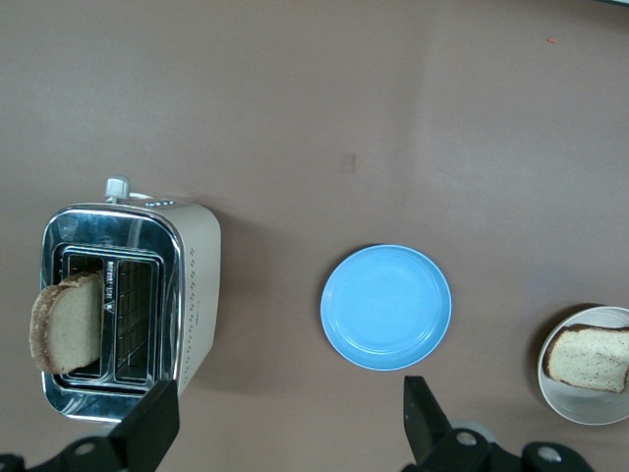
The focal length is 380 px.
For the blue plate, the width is 0.199 m.
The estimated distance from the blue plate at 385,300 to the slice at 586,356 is 0.327 m.
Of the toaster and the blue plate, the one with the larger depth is the blue plate.
